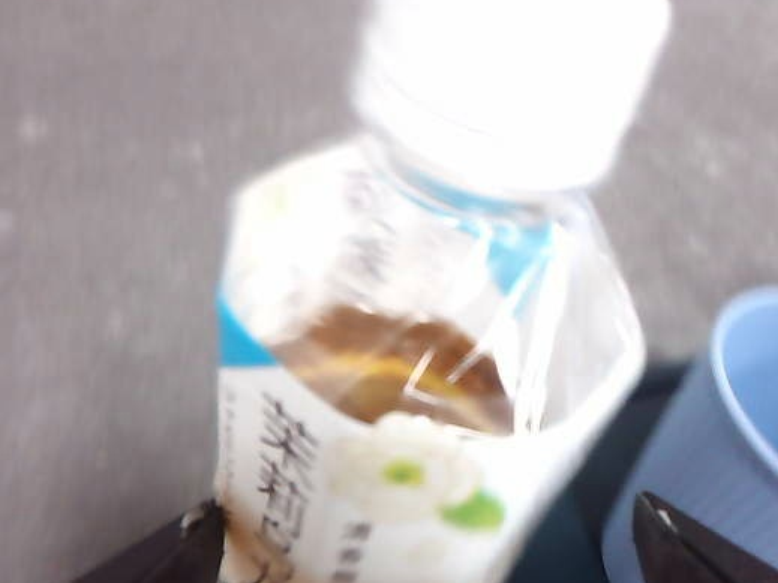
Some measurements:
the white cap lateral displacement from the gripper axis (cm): right by 0.9
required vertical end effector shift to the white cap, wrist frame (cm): up by 7.2
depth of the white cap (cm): 8.4
